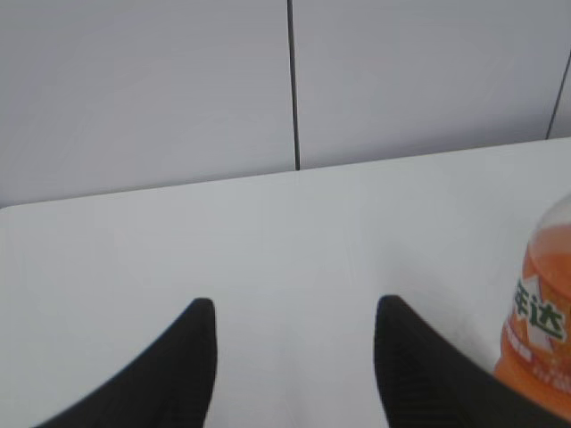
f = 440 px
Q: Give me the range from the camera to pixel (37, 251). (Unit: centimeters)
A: About 47.3 centimeters.
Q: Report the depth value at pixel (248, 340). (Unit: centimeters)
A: Roughly 35.4 centimeters.
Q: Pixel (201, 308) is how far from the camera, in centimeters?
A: It's 10.9 centimeters away.
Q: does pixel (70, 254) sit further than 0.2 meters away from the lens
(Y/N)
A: Y
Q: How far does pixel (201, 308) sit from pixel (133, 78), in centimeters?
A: Just about 46.2 centimeters.
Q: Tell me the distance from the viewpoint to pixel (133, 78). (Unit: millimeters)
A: Somewhere near 511 millimeters.
